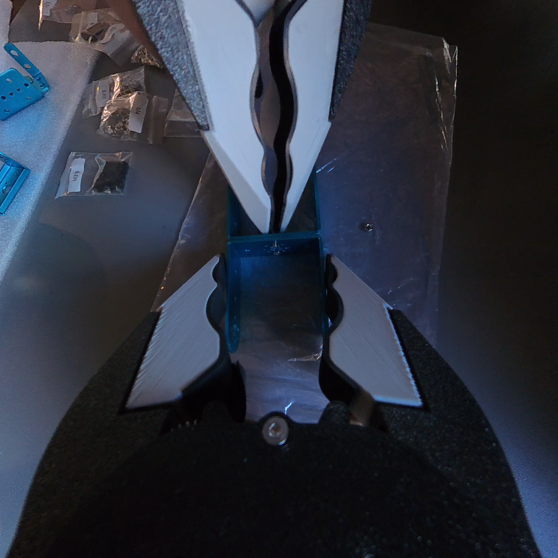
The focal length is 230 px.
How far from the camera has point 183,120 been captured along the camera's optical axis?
19.6 centimetres

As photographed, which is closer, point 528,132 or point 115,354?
point 115,354

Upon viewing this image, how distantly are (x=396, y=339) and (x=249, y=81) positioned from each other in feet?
0.367

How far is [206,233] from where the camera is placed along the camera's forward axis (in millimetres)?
169

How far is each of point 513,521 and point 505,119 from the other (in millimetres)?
237

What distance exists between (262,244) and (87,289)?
0.434ft

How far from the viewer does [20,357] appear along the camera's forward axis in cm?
15.9

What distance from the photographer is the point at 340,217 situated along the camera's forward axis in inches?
6.41

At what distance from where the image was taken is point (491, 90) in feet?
0.577

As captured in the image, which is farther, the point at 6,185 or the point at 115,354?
the point at 6,185

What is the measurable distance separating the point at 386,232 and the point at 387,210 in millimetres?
16

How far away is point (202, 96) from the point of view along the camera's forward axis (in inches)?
3.53

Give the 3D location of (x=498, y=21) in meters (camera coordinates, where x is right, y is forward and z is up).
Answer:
(0.179, 0.190, 0.209)

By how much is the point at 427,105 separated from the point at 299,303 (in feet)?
0.589

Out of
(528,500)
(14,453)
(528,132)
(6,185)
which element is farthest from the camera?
(6,185)

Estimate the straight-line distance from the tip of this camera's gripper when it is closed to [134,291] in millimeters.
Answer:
104

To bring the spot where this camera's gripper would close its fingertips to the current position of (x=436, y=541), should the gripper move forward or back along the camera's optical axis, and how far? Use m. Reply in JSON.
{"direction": "back", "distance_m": 0.115}

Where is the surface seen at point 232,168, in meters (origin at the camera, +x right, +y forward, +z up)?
(-0.022, 0.109, 0.051)

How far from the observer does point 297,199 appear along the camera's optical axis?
0.437ft

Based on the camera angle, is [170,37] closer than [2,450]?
Yes

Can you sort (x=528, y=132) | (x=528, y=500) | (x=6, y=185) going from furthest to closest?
(x=6, y=185)
(x=528, y=132)
(x=528, y=500)

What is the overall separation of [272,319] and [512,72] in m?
0.259

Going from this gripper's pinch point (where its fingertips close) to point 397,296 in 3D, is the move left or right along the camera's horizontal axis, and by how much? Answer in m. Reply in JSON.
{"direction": "right", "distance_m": 0.074}

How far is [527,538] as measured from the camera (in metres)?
0.041

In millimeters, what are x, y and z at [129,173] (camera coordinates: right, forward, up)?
(-120, 188, 84)

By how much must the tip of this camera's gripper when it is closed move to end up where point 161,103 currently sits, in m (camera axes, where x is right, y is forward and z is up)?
(-0.101, 0.050, 0.138)

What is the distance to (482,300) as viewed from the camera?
14.1cm
